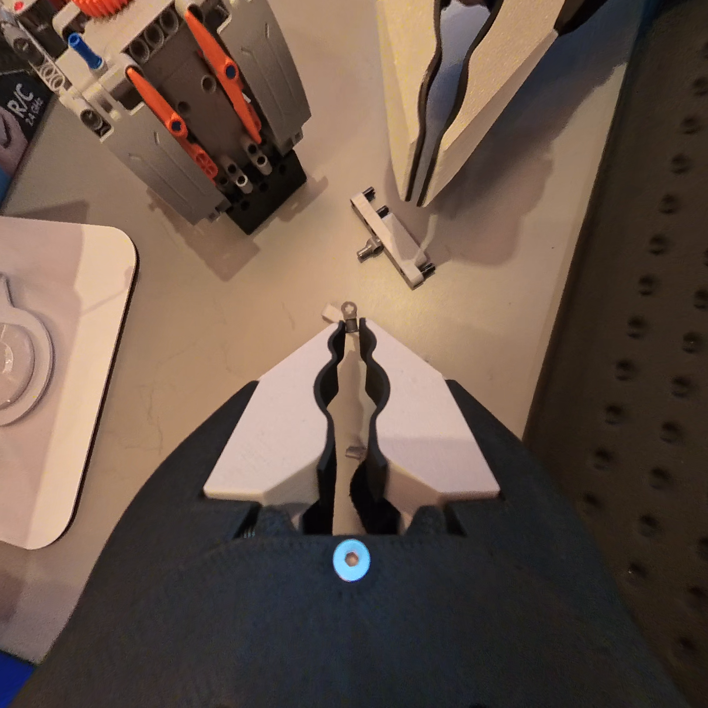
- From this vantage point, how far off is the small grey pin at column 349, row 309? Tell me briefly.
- It's roughly 5.9 in from the lens.
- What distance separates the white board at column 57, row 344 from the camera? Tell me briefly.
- About 8.4 in from the camera.
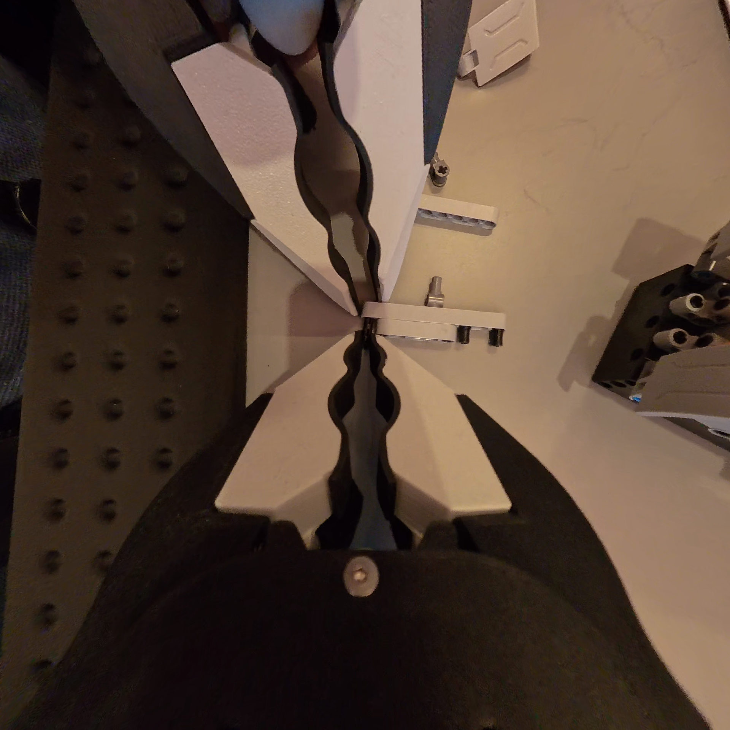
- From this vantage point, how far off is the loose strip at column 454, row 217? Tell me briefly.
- It's roughly 6.2 in from the lens.
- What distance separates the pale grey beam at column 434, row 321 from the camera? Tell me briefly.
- About 5.9 in from the camera.
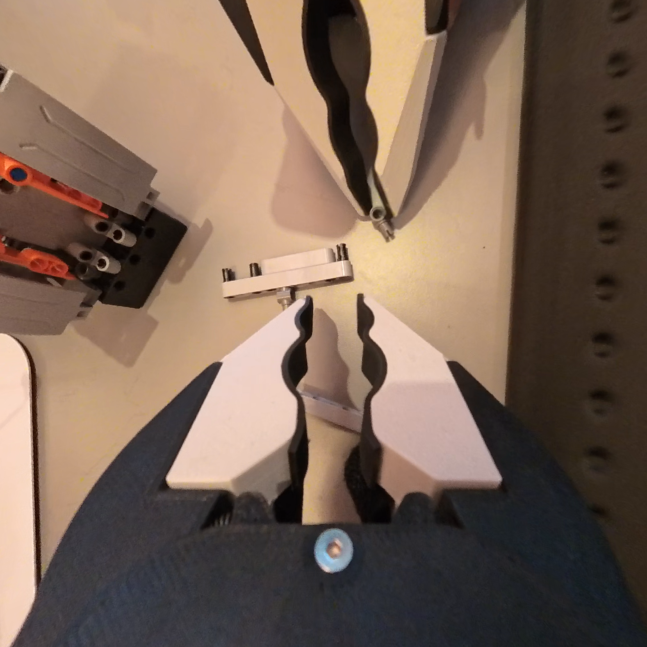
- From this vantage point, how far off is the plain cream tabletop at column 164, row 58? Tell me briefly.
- It's roughly 7.8 in from the lens.
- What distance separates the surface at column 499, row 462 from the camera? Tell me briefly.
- About 2.5 in from the camera.
